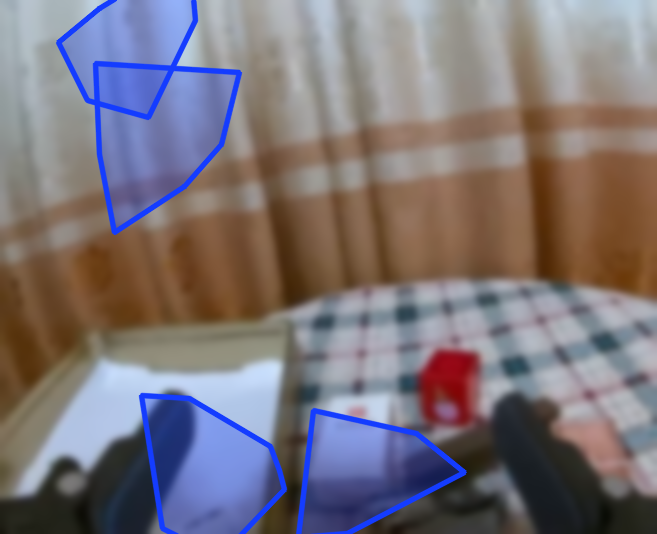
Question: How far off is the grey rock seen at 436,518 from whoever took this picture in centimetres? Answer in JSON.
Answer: {"estimate_cm": 14.8}

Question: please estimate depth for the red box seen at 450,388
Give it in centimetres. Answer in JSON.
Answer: {"estimate_cm": 24.1}

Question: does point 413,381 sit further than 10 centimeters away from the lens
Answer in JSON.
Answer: {"estimate": true}

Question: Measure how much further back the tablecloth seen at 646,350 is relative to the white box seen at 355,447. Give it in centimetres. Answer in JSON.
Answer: {"estimate_cm": 3.6}

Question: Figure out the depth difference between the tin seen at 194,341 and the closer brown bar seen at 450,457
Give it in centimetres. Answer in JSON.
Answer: {"estimate_cm": 15.1}

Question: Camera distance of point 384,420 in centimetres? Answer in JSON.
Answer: {"estimate_cm": 23.7}

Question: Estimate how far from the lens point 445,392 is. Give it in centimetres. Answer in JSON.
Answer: {"estimate_cm": 24.4}

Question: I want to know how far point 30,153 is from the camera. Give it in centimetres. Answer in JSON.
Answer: {"estimate_cm": 50.6}

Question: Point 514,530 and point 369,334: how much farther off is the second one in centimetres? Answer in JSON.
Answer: {"estimate_cm": 22.8}

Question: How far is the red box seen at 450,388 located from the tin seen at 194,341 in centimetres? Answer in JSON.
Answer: {"estimate_cm": 22.1}

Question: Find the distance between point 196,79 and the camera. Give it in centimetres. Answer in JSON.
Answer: {"estimate_cm": 53.6}

